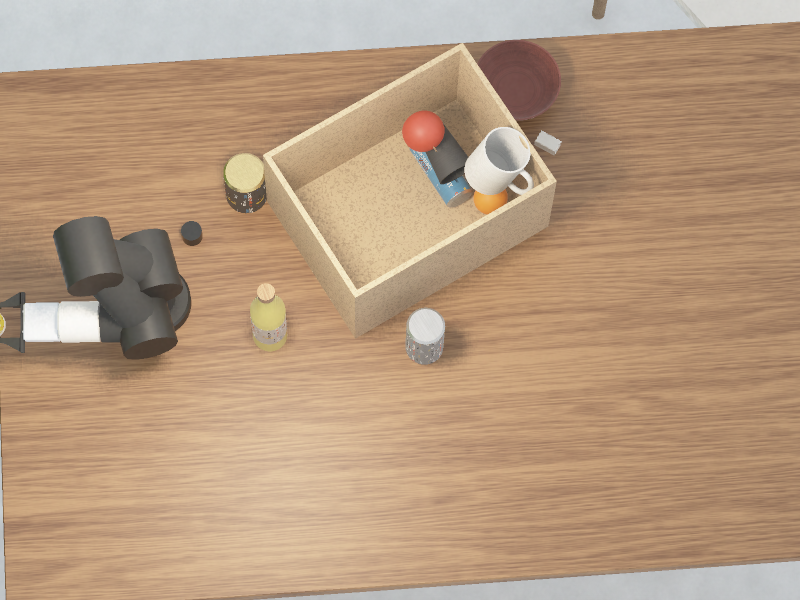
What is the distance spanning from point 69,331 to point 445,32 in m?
1.643

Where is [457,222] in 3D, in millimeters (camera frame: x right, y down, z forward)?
(102, -137, 4892)

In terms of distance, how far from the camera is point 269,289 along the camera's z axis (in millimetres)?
4606

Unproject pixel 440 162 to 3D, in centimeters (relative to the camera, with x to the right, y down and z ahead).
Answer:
(7.0, -23.9, 480.7)

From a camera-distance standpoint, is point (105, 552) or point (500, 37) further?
point (500, 37)

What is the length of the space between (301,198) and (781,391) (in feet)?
2.979

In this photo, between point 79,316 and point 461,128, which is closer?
point 79,316

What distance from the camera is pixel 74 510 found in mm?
4716

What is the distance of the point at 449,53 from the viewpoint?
15.619ft

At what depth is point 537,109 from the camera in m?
4.948

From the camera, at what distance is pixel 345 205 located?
4.900m

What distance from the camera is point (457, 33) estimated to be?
601.6cm

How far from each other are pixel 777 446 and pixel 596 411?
317 mm

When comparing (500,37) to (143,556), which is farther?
(500,37)

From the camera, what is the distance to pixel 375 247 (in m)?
4.875

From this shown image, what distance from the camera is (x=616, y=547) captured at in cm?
470.9

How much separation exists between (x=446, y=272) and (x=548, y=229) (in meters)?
0.225
